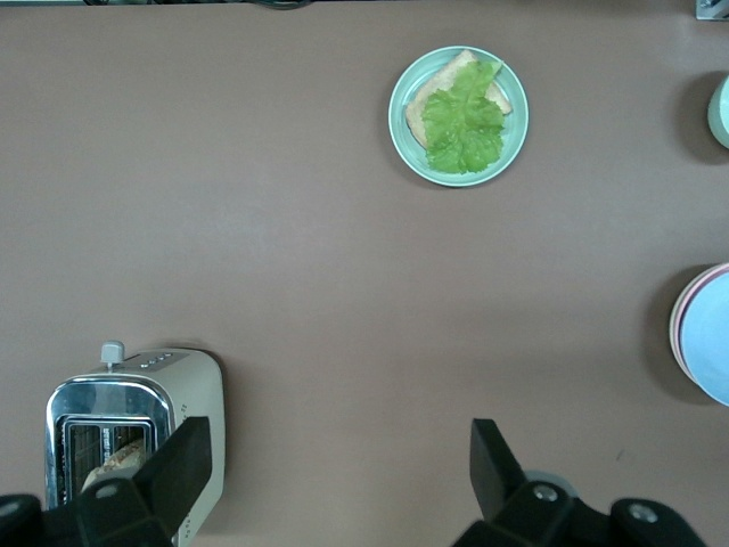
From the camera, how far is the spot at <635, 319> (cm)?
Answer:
Approximately 65.9 cm
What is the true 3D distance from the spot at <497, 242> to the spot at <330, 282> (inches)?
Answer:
Approximately 10.1 in
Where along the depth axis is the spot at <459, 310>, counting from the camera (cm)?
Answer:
Approximately 66.5 cm
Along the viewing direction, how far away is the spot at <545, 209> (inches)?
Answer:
Approximately 25.8 in
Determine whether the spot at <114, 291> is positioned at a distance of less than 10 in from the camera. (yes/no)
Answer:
No
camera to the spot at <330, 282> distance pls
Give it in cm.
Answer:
Approximately 66.9 cm
